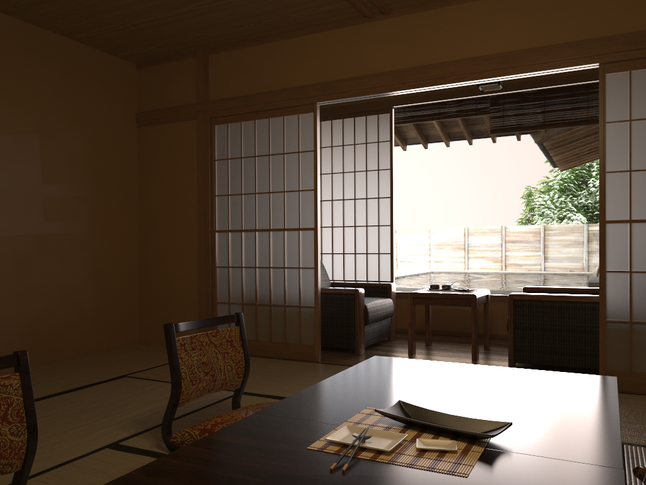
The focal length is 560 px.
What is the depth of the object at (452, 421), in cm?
153.0
